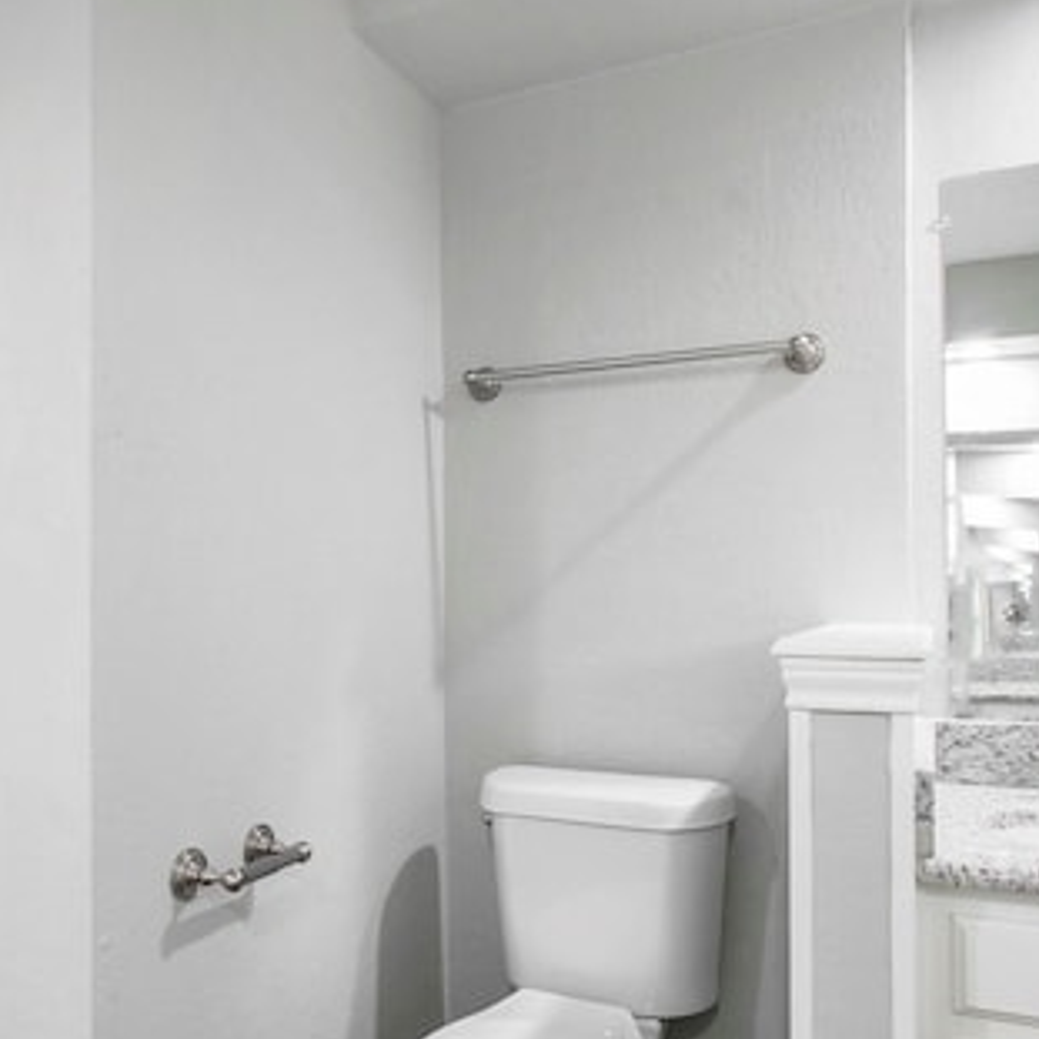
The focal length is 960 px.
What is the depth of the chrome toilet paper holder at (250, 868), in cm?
133.6
